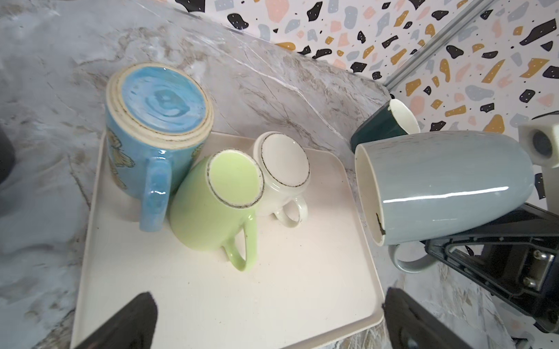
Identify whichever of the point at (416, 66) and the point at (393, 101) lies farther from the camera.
the point at (416, 66)
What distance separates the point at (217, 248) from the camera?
about 26.6 cm
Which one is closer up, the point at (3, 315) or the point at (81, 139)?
the point at (3, 315)
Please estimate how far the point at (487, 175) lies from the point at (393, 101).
about 33.2 cm
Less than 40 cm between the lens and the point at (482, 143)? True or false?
true
